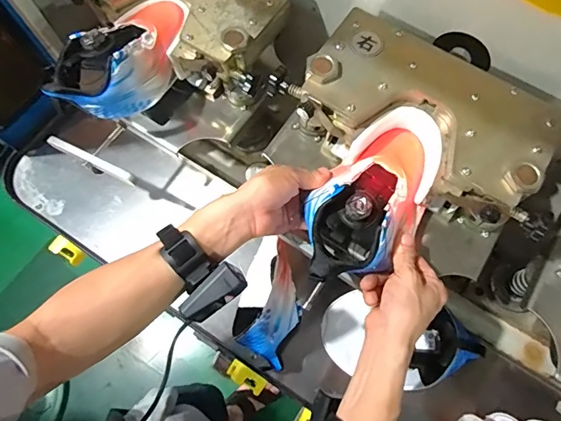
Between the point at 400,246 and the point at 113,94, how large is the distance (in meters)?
0.393

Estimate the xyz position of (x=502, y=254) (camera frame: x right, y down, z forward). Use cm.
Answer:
(35.8, 7.2, 65.3)

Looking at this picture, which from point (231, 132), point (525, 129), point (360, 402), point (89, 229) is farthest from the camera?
point (89, 229)

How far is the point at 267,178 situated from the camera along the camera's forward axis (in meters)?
0.461

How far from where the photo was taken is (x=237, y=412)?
131.5 cm

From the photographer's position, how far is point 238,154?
0.757m

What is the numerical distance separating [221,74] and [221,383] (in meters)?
1.117

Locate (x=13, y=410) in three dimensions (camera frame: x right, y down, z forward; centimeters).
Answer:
(-20.2, 15.2, 32.9)

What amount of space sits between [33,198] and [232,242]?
1.569 feet

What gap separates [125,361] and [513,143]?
137.7 cm

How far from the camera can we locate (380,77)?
47.2cm

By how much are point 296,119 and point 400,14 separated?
197 mm

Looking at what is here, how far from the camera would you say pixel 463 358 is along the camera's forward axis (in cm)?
57.9

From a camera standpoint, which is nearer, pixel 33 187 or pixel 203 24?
pixel 203 24

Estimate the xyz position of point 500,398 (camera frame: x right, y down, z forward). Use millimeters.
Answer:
(375, 320, 691)

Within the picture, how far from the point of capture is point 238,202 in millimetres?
449

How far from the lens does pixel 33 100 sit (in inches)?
29.58

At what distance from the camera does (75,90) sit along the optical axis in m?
0.514

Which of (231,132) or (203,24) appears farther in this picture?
(231,132)

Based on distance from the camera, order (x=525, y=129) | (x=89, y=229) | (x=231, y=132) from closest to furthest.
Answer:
(x=525, y=129) → (x=231, y=132) → (x=89, y=229)

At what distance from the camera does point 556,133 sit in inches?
17.56

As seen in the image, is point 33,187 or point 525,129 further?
point 33,187

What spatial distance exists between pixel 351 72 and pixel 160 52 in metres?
0.259
